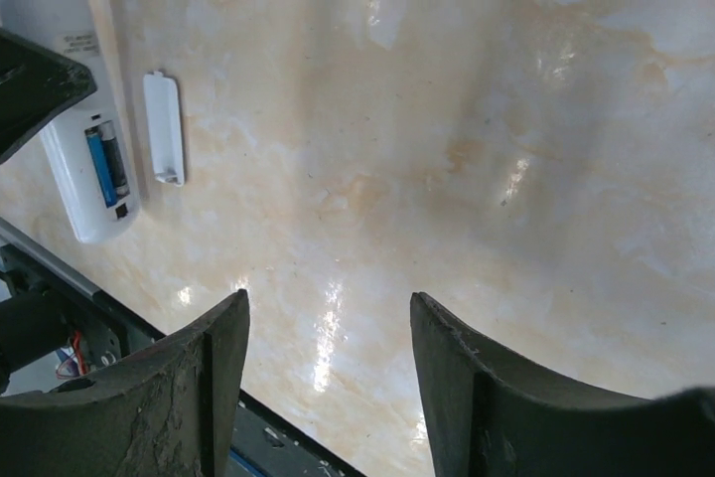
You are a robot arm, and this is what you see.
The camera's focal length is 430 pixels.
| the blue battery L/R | left |
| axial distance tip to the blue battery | 12 cm |
